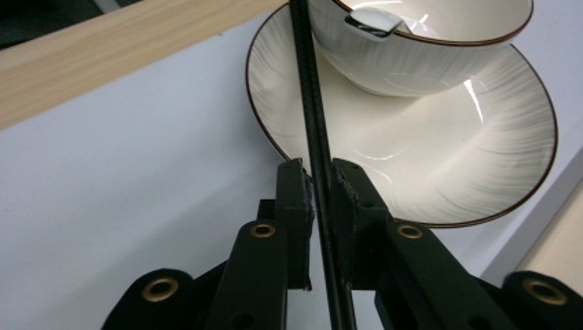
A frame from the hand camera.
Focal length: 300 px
(1) State how much farther from the camera the spot at pixel x=558, y=241 is than the thin black spoon handle at x=314, y=110.
A: 52 millimeters B: 12 millimeters C: 32 millimeters D: 20 millimeters
Solution: A
(2) In this picture, how far from the camera is the spot at pixel x=50, y=110?
A: 315 millimeters B: 181 millimeters C: 103 millimeters
Solution: B
(3) how far away is the spot at pixel x=147, y=219 from the camera in this shot
A: 72 millimeters B: 15 millimeters C: 157 millimeters D: 33 millimeters
Solution: C
